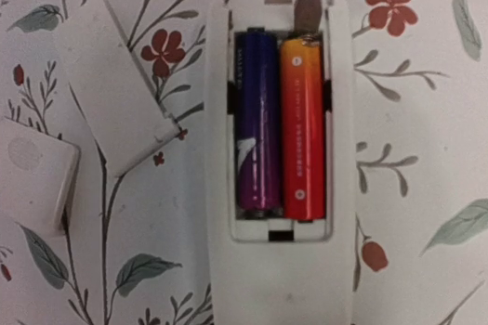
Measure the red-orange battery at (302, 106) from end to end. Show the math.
Physical size ~ 4.3 cm
Endpoints: (301, 37), (304, 220)
Size in the image = sqrt((304 - 301)**2 + (220 - 37)**2) = 183 px
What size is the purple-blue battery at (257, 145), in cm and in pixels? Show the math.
Physical size ~ 4.5 cm
Endpoints: (256, 30), (258, 216)
Size in the image = sqrt((258 - 256)**2 + (216 - 30)**2) = 186 px
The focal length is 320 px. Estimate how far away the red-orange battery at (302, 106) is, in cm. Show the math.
Distance from the camera = focal length * physical size / size in the image = 320 * 4.3 / 183 = 7.5 cm
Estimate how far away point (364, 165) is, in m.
0.091
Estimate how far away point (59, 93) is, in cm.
9.1
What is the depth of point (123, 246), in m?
0.094
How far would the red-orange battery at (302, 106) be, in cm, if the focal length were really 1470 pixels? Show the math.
Distance from the camera = focal length * physical size / size in the image = 1470 * 4.3 / 183 = 34.5 cm
